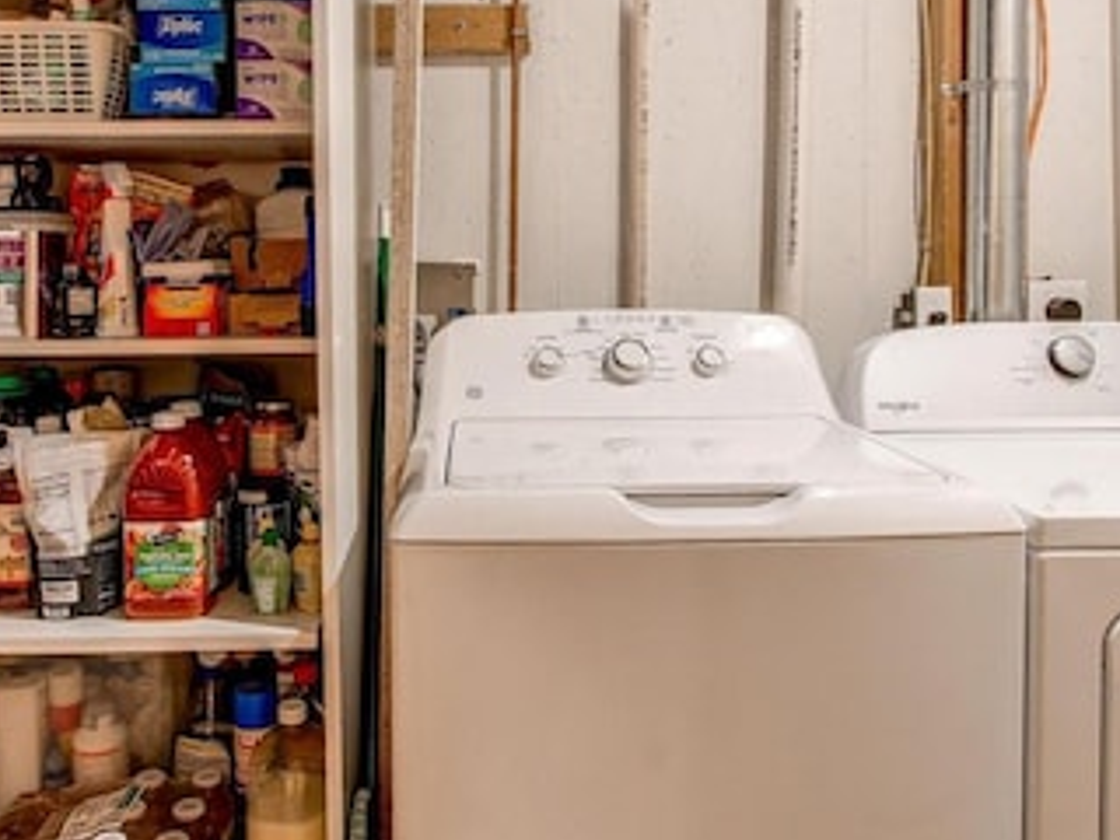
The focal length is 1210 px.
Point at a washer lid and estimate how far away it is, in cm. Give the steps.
Pixel: (687, 481)
Opposite edges: (414, 481), (1016, 516)
Size in the image = sqrt((1016 - 414)^2 + (516 - 481)^2) = 603 px
Physical size ≈ 65.6 cm
Depth = focal length * physical size / size in the image = 1210 * 65.6 / 603 = 131.6 cm
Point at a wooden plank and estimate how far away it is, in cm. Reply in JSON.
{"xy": [943, 19], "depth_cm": 204.5}
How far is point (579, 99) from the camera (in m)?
2.065
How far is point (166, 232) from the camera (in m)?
1.615
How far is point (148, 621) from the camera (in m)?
1.495
